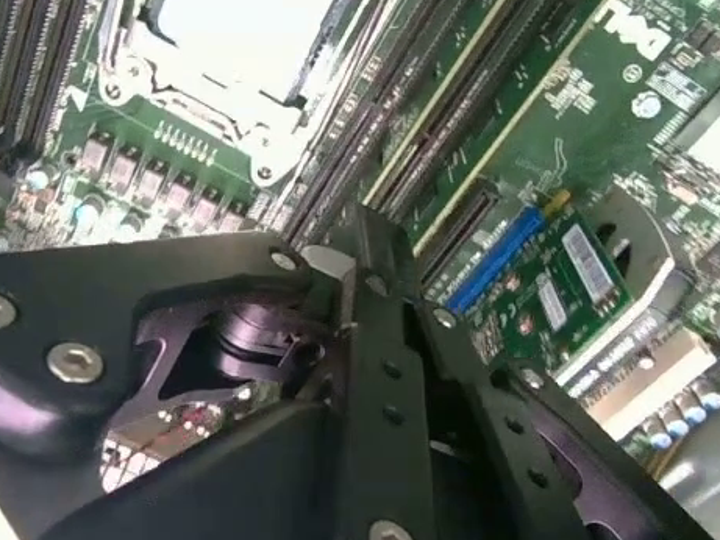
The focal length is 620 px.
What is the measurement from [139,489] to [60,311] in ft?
0.08

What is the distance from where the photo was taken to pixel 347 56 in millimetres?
189

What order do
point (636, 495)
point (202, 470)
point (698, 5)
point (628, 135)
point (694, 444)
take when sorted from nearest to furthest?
point (202, 470) → point (636, 495) → point (698, 5) → point (628, 135) → point (694, 444)

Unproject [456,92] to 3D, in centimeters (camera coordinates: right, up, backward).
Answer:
(3.0, 5.5, -19.4)

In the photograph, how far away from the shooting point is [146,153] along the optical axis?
0.695ft

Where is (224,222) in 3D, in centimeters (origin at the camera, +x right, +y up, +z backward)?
(-4.8, 1.7, -21.8)

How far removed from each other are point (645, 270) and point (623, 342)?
0.02m

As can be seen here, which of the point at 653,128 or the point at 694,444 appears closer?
the point at 653,128

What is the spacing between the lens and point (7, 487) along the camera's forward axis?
0.06 m

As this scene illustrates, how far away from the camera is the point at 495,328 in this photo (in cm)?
20.1

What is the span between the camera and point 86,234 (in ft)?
0.76

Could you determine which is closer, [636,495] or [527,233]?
[636,495]

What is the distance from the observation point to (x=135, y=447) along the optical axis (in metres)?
0.24

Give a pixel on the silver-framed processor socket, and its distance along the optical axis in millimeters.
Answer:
(247, 2), 178 millimeters

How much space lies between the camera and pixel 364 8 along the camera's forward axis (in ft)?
0.59

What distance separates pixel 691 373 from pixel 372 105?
154 millimetres

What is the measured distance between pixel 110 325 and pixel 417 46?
14.3 cm

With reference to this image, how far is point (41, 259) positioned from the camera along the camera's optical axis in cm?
8.1
